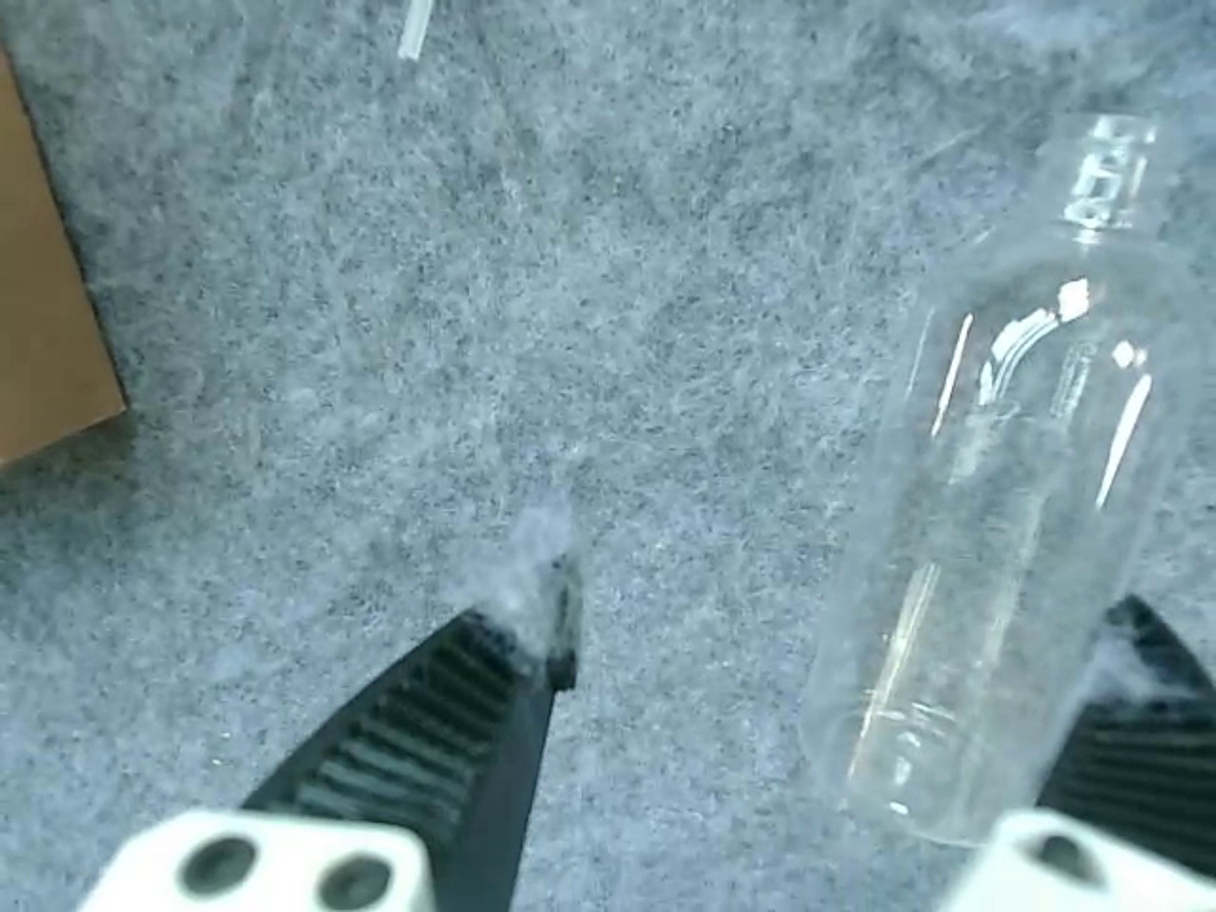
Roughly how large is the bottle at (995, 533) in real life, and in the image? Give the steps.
Real span ≈ 14.2 cm
Endpoints: (898, 825), (1134, 118)
Span in pixels = sqrt((1134 - 898)^2 + (825 - 118)^2) = 745 px
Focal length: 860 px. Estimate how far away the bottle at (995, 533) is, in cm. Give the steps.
Depth = focal length * real span / span in pixels = 860 * 14.2 / 745 = 16.4 cm
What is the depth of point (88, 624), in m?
0.194
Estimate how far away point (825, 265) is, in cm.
14.9
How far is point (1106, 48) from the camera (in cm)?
13.3
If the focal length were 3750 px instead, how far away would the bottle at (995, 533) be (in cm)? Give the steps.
Depth = focal length * real span / span in pixels = 3750 * 14.2 / 745 = 71.5 cm
